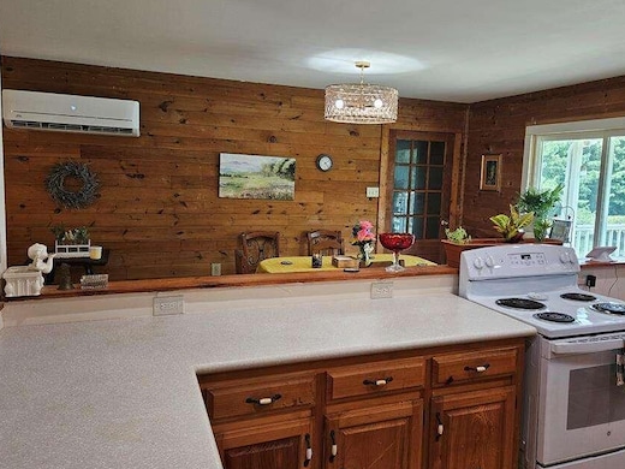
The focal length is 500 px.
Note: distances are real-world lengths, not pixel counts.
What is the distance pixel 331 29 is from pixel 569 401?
2.37 metres

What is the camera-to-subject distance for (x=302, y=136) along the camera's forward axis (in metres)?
5.36

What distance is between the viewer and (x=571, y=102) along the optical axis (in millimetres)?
4473

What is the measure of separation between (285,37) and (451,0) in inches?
47.7

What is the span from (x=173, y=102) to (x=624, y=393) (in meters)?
4.31

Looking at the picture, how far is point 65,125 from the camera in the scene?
4344 millimetres

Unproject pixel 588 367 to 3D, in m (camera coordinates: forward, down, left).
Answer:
(2.05, 0.56, -1.16)

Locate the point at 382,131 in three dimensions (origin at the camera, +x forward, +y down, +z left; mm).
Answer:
(5668, -1176, -807)

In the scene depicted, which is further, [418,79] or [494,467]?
[418,79]

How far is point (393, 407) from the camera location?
6.28 feet

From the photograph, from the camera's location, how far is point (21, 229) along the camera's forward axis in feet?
15.0

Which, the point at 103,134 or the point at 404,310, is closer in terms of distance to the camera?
the point at 404,310

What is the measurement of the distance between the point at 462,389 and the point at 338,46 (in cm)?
243

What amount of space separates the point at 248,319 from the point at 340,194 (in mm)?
3591

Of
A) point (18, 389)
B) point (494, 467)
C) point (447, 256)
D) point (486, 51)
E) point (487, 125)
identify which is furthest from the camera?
point (487, 125)

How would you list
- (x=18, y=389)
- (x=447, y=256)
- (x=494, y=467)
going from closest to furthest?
(x=18, y=389)
(x=494, y=467)
(x=447, y=256)

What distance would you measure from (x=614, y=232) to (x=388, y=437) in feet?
11.1

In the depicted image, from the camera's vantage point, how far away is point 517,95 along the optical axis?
5.15 m

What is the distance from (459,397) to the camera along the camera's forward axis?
2012 mm

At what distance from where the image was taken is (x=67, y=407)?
136cm

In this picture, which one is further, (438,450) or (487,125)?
(487,125)

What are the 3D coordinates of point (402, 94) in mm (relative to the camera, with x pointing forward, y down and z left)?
(5443, -1542, -989)

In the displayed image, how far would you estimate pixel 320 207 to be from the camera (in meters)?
5.52
